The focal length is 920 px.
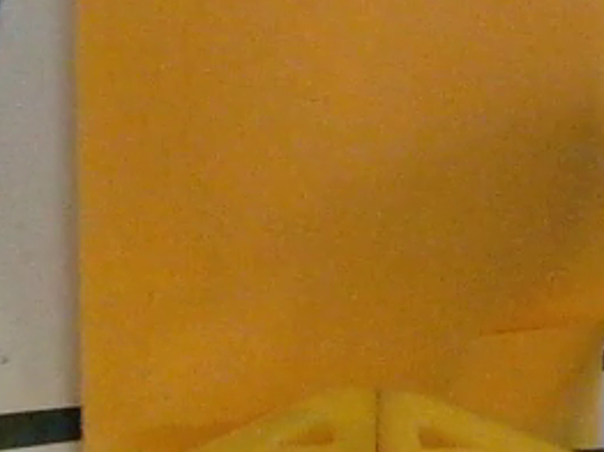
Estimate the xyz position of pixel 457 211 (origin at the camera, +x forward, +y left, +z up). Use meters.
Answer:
(0.135, -0.023, 0.002)

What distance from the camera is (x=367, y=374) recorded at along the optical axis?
13.1 cm

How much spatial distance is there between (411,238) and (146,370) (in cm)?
4.2

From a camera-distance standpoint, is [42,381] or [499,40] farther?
[499,40]

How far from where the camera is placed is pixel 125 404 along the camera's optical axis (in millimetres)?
108

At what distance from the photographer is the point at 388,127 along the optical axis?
12.3cm

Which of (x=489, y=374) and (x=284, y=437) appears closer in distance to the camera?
(x=284, y=437)

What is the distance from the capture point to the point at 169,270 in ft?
0.354

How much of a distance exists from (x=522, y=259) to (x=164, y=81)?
71 mm

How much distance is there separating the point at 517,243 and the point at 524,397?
0.088 ft

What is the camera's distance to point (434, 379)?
0.459 feet

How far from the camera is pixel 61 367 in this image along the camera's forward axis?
0.103 meters

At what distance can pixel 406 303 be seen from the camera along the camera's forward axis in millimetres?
133

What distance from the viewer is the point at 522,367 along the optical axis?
15.1cm

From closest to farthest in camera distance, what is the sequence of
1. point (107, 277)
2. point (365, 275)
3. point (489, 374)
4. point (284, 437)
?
point (284, 437) < point (107, 277) < point (365, 275) < point (489, 374)

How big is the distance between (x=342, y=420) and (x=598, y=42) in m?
0.090

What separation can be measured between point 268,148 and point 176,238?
16mm

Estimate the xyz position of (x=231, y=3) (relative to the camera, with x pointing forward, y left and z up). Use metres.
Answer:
(0.104, 0.008, 0.026)

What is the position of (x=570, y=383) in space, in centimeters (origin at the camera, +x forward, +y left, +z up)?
(16.0, -4.6, -2.7)

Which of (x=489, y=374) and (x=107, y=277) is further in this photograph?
(x=489, y=374)

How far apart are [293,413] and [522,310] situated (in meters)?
0.072

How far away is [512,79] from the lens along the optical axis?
0.136 m

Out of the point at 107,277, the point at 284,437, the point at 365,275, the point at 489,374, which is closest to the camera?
the point at 284,437
